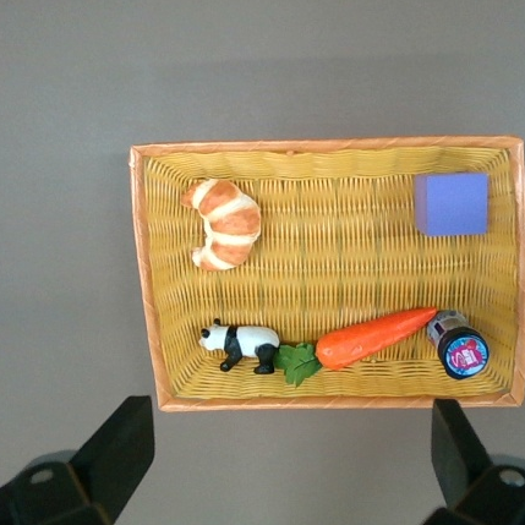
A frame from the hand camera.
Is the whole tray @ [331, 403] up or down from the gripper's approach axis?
down
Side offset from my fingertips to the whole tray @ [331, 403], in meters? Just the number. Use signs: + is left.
-0.019
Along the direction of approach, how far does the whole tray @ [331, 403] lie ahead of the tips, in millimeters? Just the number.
334
